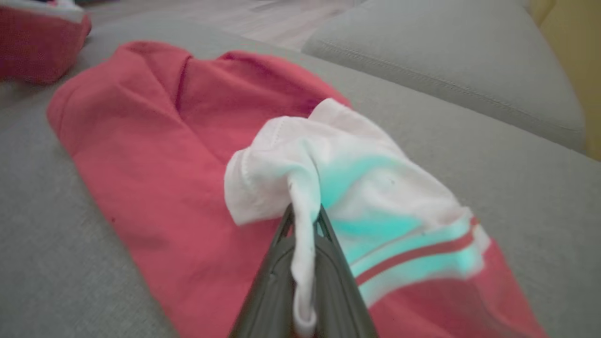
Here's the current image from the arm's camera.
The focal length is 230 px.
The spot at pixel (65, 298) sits 10.9 cm from the camera.
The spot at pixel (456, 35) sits 44.4 cm from the camera.
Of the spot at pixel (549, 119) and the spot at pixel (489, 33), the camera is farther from the spot at pixel (489, 33).
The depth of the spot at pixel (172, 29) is 34.8 cm.
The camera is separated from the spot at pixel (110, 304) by 10.4 cm.
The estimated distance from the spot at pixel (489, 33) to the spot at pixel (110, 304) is 71.3 cm.
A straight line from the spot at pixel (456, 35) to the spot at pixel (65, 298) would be 64.5 cm long.
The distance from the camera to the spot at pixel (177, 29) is 35.0 cm.
